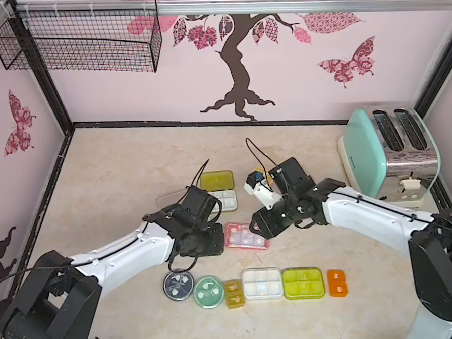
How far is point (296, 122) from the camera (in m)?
1.260
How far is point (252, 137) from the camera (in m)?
1.198
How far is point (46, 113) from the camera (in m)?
1.157
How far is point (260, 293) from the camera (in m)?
0.864
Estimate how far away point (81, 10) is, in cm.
92.5
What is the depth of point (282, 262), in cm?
92.8
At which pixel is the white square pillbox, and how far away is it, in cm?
(261, 283), 87.9 cm
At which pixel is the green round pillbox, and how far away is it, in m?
(208, 291), 0.864 m
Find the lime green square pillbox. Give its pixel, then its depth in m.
(298, 283), 0.881 m
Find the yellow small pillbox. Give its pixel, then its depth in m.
(235, 297), 0.845 m
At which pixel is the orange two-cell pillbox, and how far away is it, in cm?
(338, 287), 86.4 cm
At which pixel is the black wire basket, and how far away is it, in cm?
(108, 40), 81.2 cm
